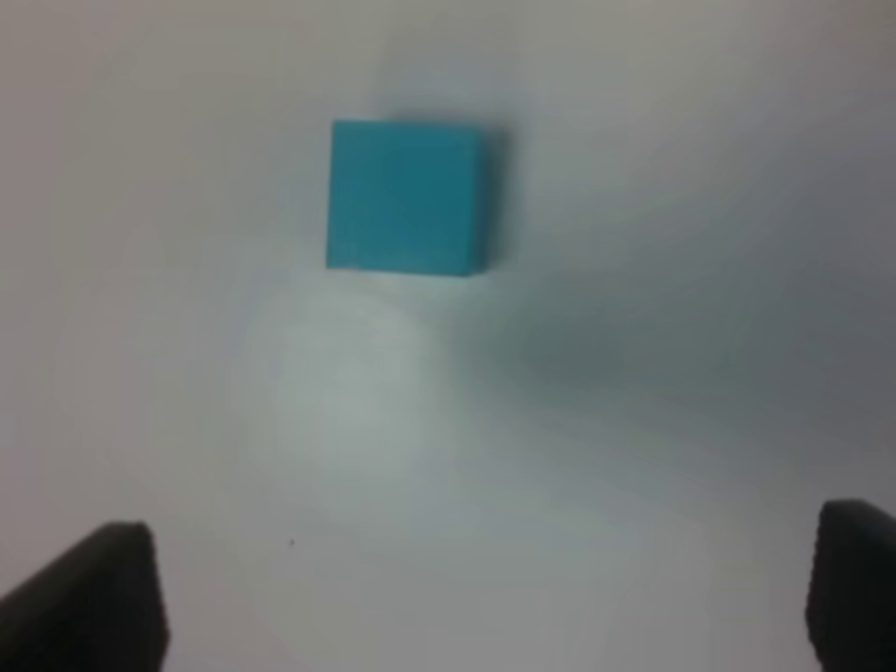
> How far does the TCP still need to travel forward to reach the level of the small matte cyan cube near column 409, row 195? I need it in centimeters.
About 12.6 centimeters
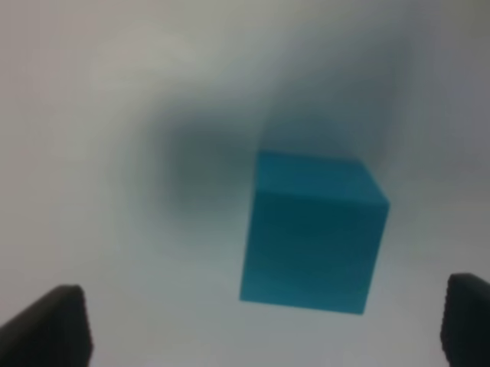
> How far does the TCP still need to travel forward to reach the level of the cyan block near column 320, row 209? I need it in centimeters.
About 2.8 centimeters
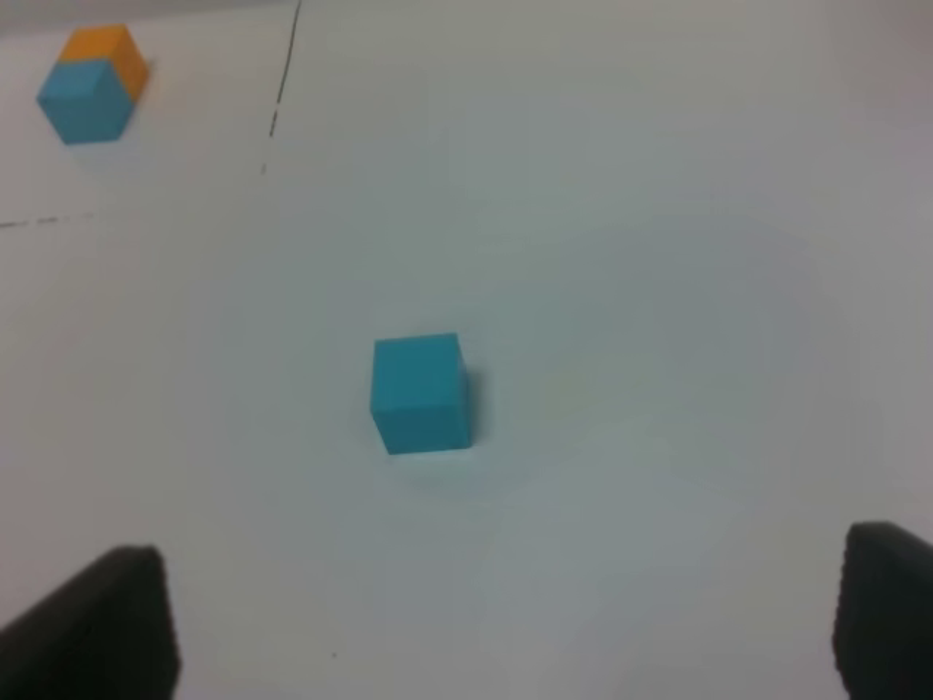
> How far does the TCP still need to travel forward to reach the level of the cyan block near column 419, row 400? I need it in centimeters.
About 25.2 centimeters
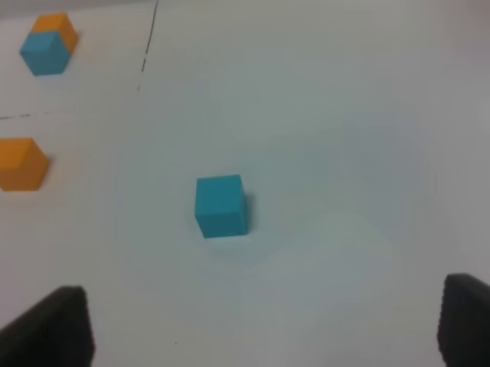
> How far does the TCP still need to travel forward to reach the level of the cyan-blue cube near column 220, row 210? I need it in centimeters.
About 25.1 centimeters
